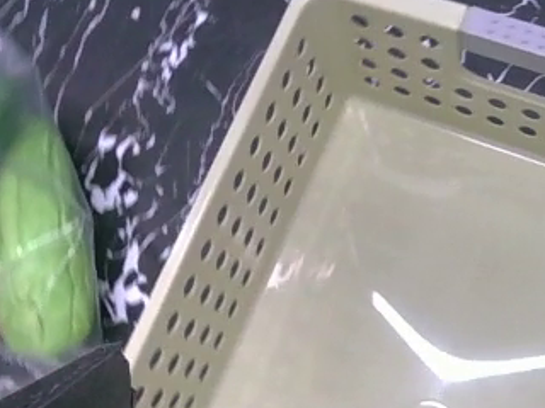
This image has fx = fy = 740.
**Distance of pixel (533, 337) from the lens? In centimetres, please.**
30.6

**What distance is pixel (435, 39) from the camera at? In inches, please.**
11.2

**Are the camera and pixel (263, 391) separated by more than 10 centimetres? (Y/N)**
Y.

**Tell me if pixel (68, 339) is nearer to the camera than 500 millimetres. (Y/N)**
Y.

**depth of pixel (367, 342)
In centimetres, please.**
32.4

